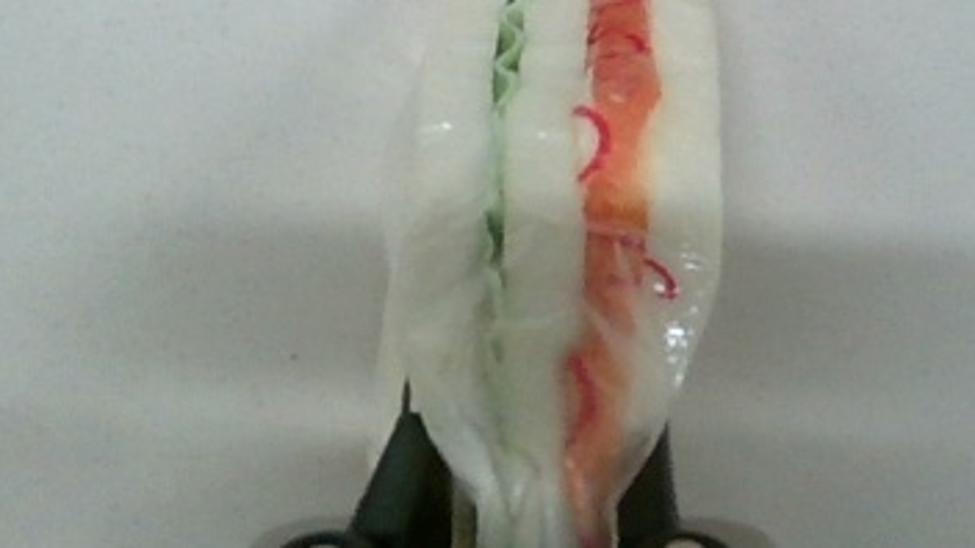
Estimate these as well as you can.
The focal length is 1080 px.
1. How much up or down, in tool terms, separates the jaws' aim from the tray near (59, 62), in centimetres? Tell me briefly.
5.7 centimeters up.
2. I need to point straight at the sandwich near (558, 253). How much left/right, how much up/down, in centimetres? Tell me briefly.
Approximately 0.4 centimeters right and 3.8 centimeters up.
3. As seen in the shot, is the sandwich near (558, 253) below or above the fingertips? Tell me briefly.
In the shot, the sandwich near (558, 253) is above the fingertips.
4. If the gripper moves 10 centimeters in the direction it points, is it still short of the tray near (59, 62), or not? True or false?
False.
